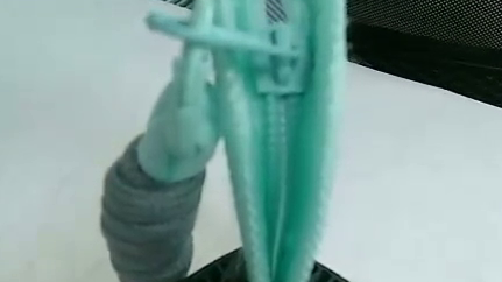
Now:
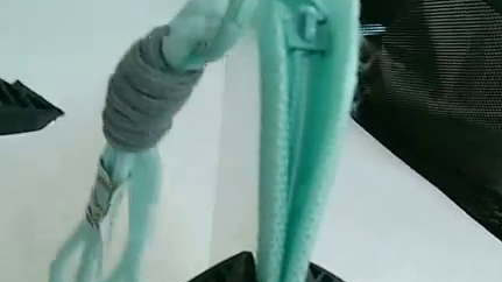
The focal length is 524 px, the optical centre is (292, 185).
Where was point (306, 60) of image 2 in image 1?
moved
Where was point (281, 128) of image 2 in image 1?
moved
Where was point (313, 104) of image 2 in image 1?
moved
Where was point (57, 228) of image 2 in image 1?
[38, 271]
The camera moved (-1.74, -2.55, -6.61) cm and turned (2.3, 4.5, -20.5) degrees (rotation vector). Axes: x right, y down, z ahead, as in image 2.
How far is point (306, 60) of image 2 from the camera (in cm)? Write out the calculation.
Match in image 1: it moved, so can't triangulate
Depth by eye ~ 12.1 cm
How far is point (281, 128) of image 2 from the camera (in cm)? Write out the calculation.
Match in image 1: it moved, so can't triangulate
Depth by eye ~ 11.8 cm
